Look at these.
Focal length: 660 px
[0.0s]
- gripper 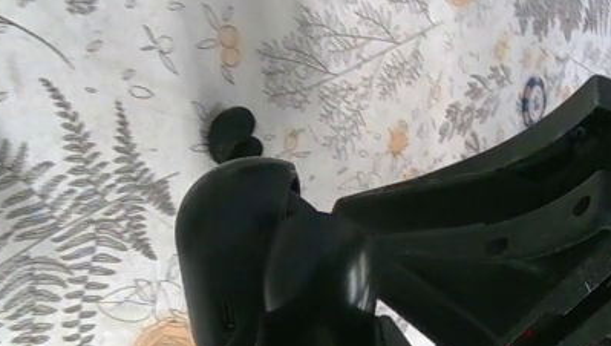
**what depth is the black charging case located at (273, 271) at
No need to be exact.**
~129 millimetres

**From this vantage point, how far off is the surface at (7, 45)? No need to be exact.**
~209 millimetres

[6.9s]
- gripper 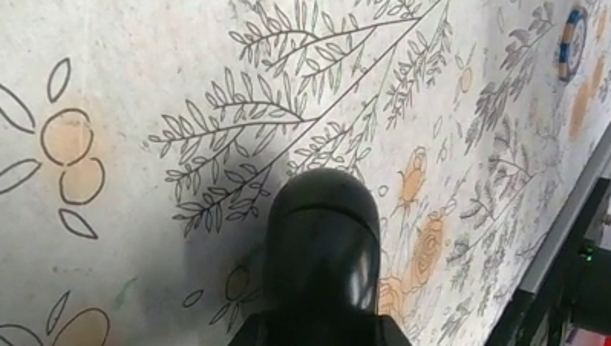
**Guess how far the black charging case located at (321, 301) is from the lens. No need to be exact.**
~125 millimetres

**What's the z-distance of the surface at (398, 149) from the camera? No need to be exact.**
~207 millimetres

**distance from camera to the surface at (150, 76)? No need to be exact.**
~119 millimetres

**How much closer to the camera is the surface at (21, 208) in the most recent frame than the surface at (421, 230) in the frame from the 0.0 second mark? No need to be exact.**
140 millimetres

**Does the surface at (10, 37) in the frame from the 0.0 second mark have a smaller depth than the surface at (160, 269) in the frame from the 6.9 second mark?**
no

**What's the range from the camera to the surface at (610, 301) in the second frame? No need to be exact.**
~441 millimetres

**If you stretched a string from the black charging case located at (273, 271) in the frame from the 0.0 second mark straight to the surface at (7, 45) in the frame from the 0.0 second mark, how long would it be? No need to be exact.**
~130 millimetres

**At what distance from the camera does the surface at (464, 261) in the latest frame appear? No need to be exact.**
~288 millimetres

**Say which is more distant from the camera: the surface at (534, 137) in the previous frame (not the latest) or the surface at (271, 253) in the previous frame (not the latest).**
the surface at (534, 137) in the previous frame (not the latest)

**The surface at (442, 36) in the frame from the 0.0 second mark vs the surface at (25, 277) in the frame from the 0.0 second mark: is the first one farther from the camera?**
yes

